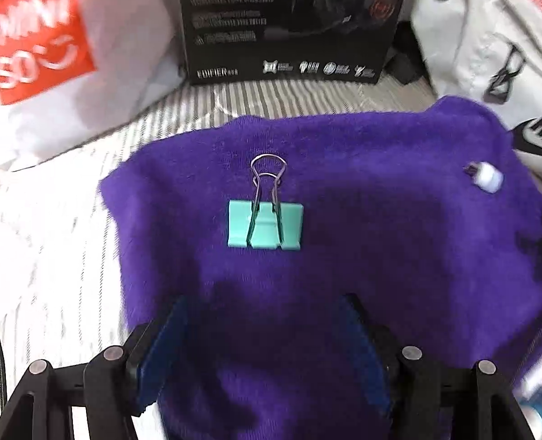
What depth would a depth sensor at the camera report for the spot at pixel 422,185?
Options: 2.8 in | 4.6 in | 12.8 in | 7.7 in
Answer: 7.7 in
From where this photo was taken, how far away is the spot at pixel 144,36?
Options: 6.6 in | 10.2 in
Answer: 6.6 in
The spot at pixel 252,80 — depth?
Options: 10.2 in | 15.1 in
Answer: 10.2 in
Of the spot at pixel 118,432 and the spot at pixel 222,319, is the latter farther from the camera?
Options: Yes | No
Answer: Yes
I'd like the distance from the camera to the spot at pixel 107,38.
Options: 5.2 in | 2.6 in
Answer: 5.2 in
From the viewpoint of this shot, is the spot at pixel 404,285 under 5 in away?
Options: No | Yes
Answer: No
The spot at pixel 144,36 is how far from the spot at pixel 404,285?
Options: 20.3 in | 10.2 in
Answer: 10.2 in
